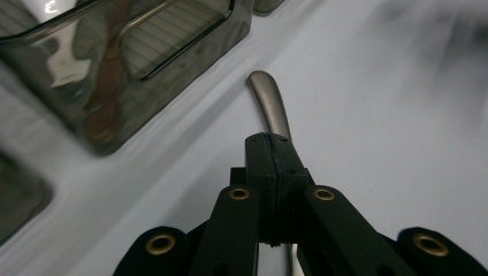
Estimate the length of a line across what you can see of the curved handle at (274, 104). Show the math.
Actual size ~ 1.6 cm
Endpoints: (261, 110), (283, 101)
Apparent size = sqrt((283 - 261)**2 + (110 - 101)**2) = 24 px
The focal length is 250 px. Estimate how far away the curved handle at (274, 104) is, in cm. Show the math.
Distance = focal length * actual size / apparent size = 250 * 1.6 / 24 = 16.7 cm
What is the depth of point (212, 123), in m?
0.158
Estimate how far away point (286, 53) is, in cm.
19.7
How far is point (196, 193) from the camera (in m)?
0.135
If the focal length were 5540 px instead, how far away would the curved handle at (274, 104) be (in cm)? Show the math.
Distance = focal length * actual size / apparent size = 5540 * 1.6 / 24 = 369.3 cm
